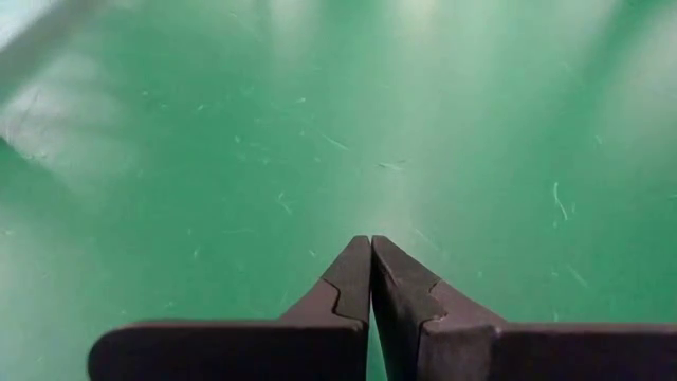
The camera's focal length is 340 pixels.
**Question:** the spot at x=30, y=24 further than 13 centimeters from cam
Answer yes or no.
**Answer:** Yes

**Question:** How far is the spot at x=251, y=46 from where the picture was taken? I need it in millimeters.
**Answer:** ~216 millimeters

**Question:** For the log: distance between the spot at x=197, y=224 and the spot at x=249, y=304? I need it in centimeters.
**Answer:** ~4.4 centimeters

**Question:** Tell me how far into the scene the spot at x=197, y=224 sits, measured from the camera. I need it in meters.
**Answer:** ~0.150 meters

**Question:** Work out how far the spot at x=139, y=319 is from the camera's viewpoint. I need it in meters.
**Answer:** ~0.129 meters

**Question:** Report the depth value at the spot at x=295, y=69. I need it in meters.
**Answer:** ~0.202 meters

